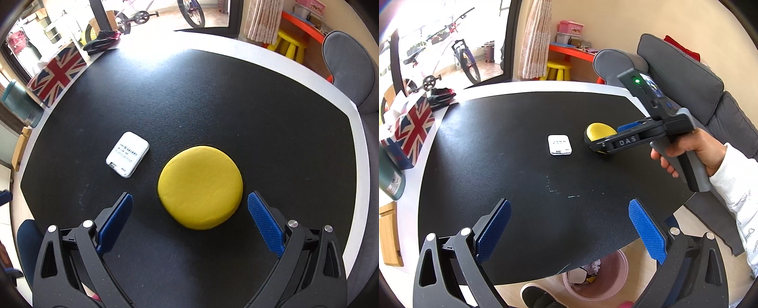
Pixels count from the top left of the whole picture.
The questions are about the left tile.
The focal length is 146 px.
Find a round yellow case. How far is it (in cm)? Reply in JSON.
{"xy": [200, 187], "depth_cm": 11.4}
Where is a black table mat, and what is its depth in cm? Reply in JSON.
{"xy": [260, 114], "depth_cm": 16.9}
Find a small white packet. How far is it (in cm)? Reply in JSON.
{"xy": [128, 157], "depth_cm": 15.0}
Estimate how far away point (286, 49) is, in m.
0.744
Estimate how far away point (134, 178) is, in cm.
15.0
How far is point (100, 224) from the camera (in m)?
0.067
